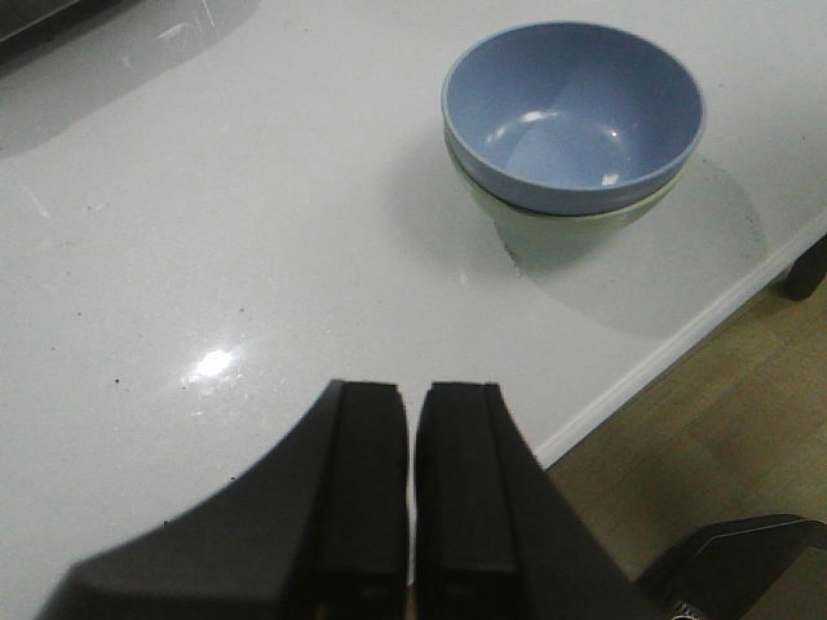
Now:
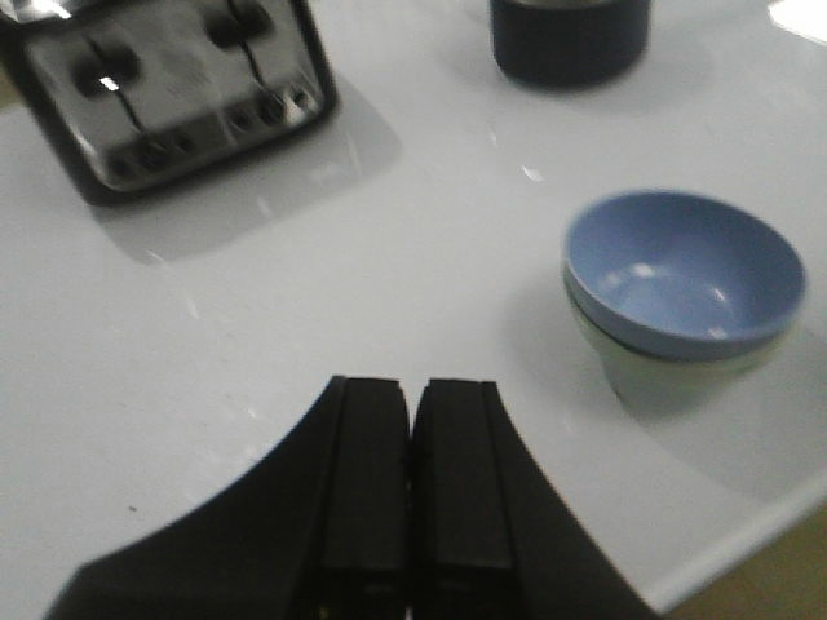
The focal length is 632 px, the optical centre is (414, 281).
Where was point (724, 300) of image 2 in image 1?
[619, 140]
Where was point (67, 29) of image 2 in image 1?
out of view
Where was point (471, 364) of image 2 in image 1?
[357, 241]
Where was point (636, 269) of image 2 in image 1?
[526, 114]
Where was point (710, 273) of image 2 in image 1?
[603, 111]
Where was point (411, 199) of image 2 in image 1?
[273, 53]
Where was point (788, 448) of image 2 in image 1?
[684, 289]
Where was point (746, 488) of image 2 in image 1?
[643, 335]
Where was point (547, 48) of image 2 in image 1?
out of view
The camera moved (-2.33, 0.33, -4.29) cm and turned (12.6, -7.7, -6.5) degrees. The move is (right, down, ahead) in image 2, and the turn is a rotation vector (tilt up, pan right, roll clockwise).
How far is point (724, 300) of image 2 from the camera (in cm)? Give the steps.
Same point in image 1: (619, 140)
Lens distortion: small
Corrected for the turn = (619, 140) rotated by (-12.6, 7.7, 6.5) degrees = (720, 307)
Shift in y = 307 − 300 = 7 px, too small to triangulate
Estimated depth ≈ 41.1 cm
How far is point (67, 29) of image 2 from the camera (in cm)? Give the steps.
Same point in image 1: out of view, so can't triangulate
Estimated depth ≈ 49.7 cm
